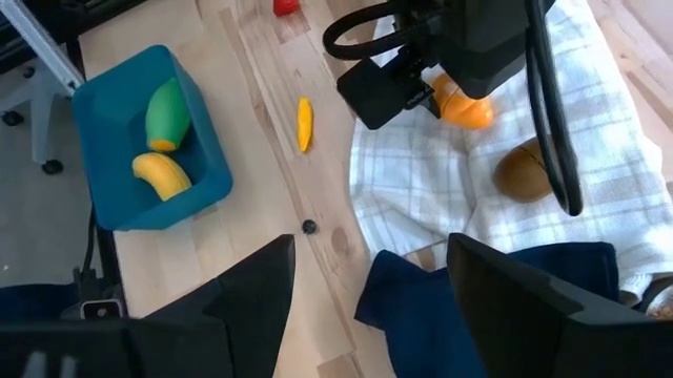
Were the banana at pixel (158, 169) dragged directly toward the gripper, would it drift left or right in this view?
right

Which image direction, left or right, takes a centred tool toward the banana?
left

